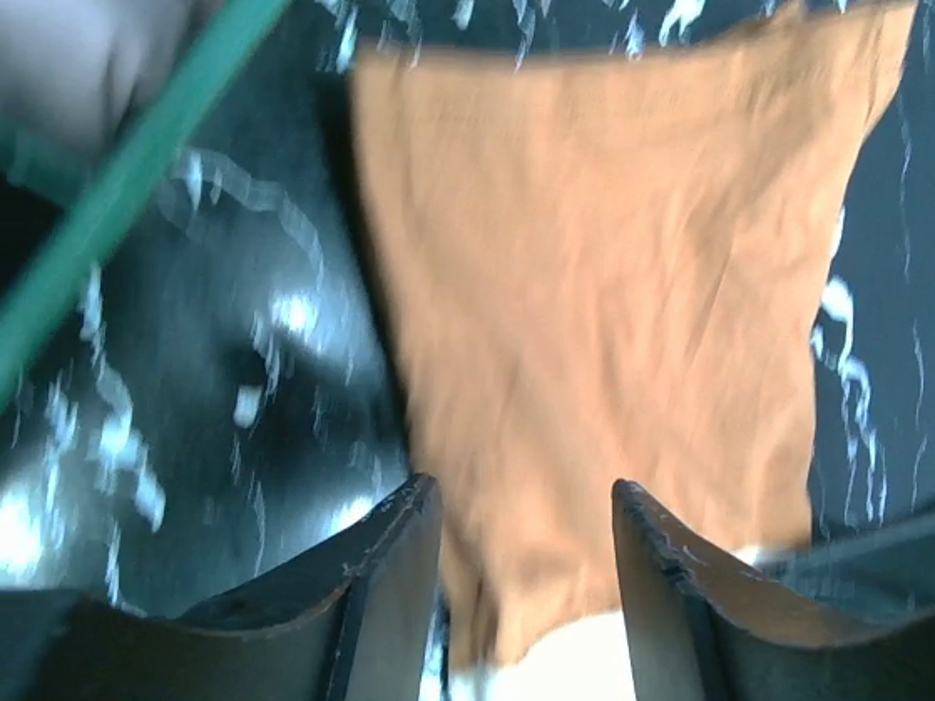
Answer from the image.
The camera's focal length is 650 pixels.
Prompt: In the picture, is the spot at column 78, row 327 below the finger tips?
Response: no

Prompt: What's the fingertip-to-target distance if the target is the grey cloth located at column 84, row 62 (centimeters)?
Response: 12.0

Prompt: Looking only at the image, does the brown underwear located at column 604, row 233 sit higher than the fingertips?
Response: yes

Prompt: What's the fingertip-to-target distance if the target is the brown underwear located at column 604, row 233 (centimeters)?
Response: 9.8

